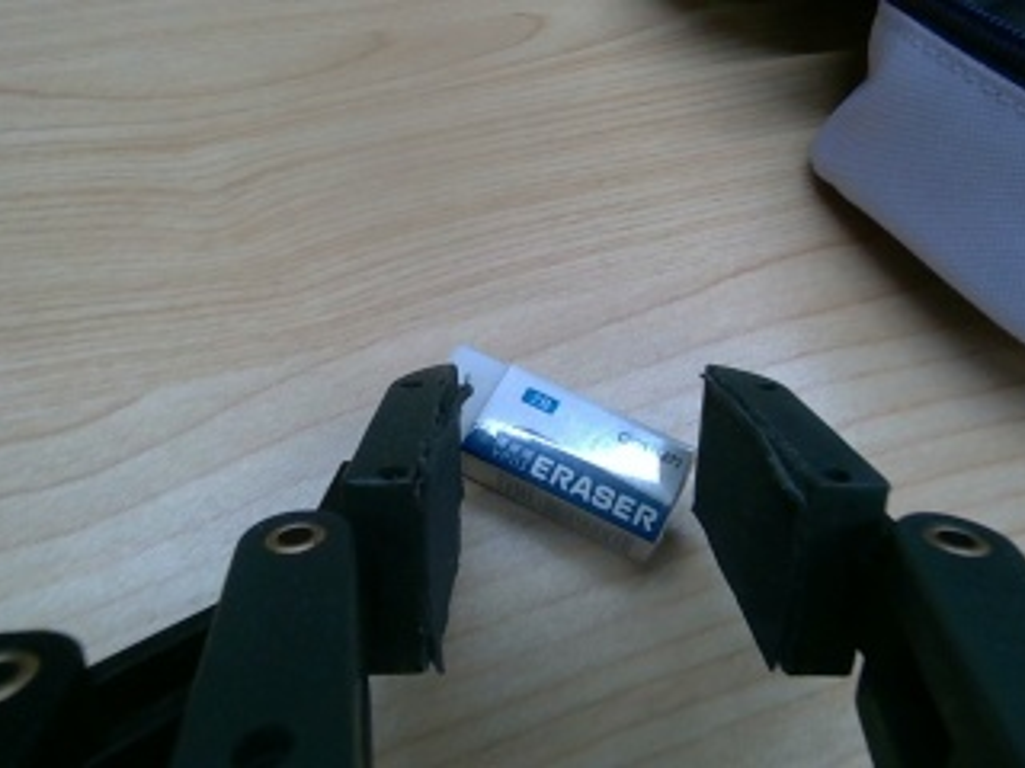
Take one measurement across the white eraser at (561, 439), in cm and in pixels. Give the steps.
True size ≈ 1.9 cm
Edge pixels: (530, 507), (581, 397)
Size in the image = √((581 - 530)² + (507 - 397)²) = 121 px
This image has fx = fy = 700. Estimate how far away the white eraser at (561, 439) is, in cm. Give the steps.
Distance from the camera = focal length · true size / size in the image = 700 · 1.9 / 121 = 11.0 cm
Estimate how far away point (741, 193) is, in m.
0.155
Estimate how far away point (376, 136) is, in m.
0.158
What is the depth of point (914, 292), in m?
0.143
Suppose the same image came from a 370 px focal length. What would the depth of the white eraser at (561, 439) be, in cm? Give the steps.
Distance from the camera = focal length · true size / size in the image = 370 · 1.9 / 121 = 5.8 cm
